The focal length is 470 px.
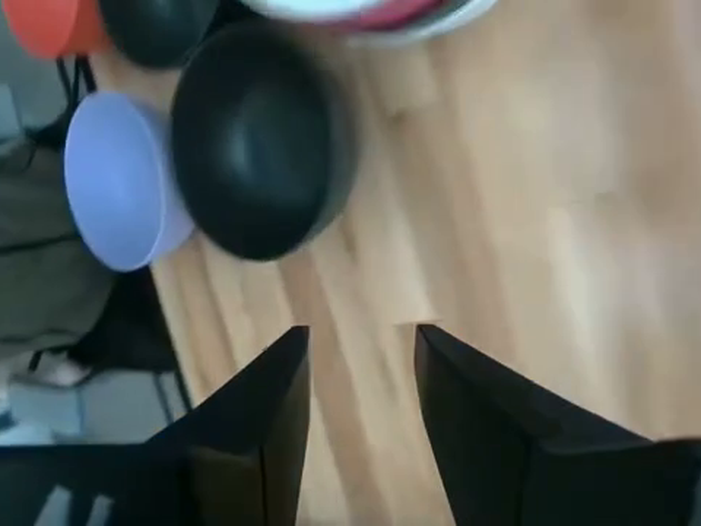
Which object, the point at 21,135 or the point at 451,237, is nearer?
the point at 451,237

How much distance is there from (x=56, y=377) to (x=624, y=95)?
3.856 ft

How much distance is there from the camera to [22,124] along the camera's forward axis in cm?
82.6

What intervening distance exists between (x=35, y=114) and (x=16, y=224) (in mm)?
256

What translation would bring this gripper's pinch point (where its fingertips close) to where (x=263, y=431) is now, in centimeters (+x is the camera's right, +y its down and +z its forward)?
(-1.5, 0.3, -5.0)

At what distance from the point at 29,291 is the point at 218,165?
0.556 metres

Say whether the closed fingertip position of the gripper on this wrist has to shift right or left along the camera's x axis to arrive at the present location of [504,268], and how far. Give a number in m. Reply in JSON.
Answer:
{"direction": "right", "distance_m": 0.093}

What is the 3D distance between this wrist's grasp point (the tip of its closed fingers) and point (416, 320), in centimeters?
24.3

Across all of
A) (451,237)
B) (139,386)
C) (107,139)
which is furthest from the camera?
(139,386)

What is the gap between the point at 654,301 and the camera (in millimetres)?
266

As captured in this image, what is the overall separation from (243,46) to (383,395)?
0.896 feet

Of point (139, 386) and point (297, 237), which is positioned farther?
point (139, 386)

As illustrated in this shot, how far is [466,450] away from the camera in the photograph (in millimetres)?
77

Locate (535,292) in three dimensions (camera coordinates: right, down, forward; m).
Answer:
(0.114, 0.019, 0.299)

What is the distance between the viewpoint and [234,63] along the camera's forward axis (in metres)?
0.312

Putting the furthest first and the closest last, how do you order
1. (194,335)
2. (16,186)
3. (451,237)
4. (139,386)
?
(139,386) → (16,186) → (194,335) → (451,237)

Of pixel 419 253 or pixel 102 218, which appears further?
pixel 102 218

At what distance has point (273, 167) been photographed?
1.171 ft

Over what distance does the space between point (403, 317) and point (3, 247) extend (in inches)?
25.82

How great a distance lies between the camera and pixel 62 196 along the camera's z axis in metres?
0.775

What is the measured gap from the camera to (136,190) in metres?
0.448

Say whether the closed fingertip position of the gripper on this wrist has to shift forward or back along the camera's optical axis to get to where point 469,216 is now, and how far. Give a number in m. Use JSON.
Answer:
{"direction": "forward", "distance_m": 0.201}

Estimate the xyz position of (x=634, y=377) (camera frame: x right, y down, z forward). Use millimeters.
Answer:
(163, 66, 280)

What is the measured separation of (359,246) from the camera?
0.360 metres

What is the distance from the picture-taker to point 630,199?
0.262 m

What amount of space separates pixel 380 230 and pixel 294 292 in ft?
0.341

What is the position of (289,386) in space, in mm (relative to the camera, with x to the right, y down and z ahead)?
(-10, 19, 74)
